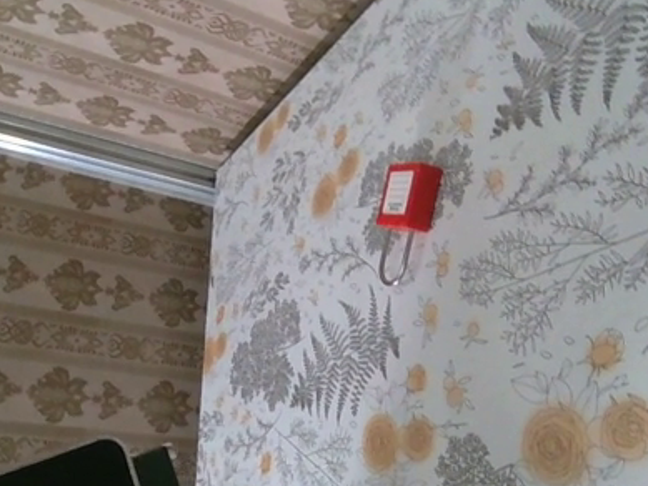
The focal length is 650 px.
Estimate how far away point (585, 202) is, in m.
0.337
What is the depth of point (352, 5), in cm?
61.9
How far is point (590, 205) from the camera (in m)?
0.333
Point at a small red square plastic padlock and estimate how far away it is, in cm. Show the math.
Position in the image: (410, 192)
Edge pixels: (377, 217), (429, 230)
Size in pixels = √((429 − 377)² + (230 − 217)²) = 54 px
Actual size ≈ 3.9 cm
Depth = focal length × actual size / size in pixels = 650 × 3.9 / 54 = 46.9 cm
